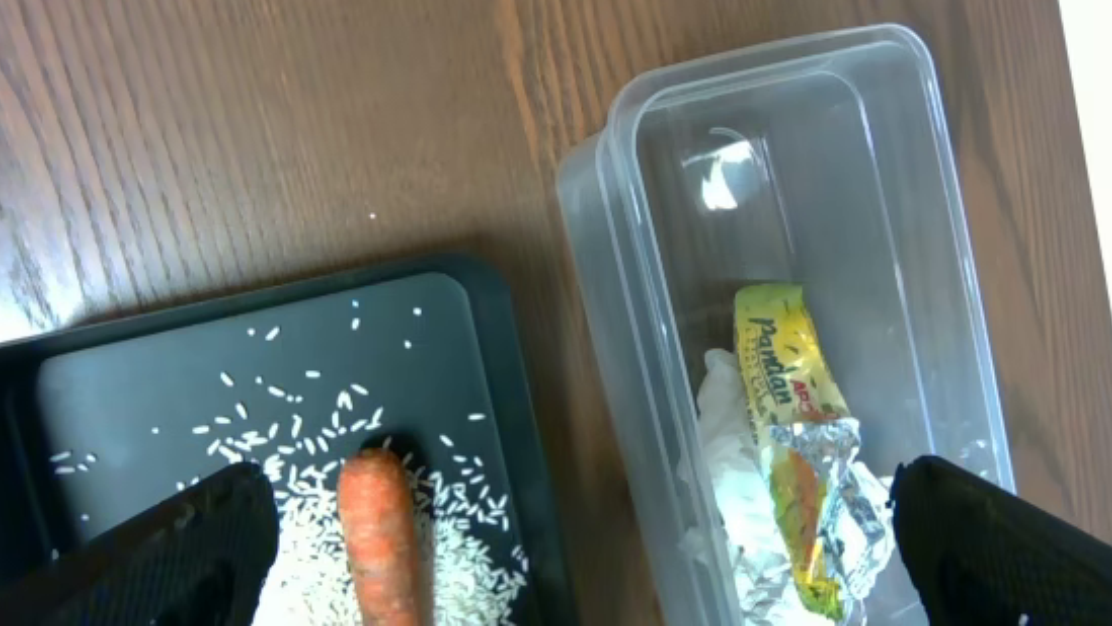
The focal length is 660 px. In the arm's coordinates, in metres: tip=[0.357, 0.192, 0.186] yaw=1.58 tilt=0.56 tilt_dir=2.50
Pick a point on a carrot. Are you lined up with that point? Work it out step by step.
Carrot: at (375, 503)
Where the gripper would land: (411, 334)
Gap right in the image ≈ -0.017 m
Gap up in the image ≈ -0.061 m
Image right, in the arm's axes = (cos(yaw), sin(yaw)) = (cos(1.58), sin(1.58)) = (-0.009, 1.000)
Image up, in the arm's axes = (-sin(yaw), cos(yaw)) = (-1.000, -0.009)
Move = gap right × image right + gap up × image up = -0.017 × (-0.009, 1.000) + (-0.061) × (-1.000, -0.009) = (0.061, -0.016) m
New position = tip + move = (0.357, 0.192) + (0.061, -0.016) = (0.418, 0.176) m
Distance to move = √(0.061² + (-0.016)²) = 0.063 m
Lined up (within 0.02 m)? 0.063 ≥ 0.02, so no
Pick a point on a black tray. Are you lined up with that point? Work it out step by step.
Black tray: at (104, 389)
Where the gripper would land: (411, 334)
Gap right in the image ≈ -0.111 m
Gap up in the image ≈ -0.017 m
Image right, in the arm's axes = (cos(yaw), sin(yaw)) = (cos(1.58), sin(1.58)) = (-0.009, 1.000)
Image up, in the arm's axes = (-sin(yaw), cos(yaw)) = (-1.000, -0.009)
Move = gap right × image right + gap up × image up = -0.111 × (-0.009, 1.000) + (-0.017) × (-1.000, -0.009) = (0.018, -0.111) m
New position = tip + move = (0.357, 0.192) + (0.018, -0.111) = (0.375, 0.081) m
Distance to move = √(0.018² + (-0.111)²) = 0.112 m
Lined up (within 0.02 m)? 0.112 ≥ 0.02, so no
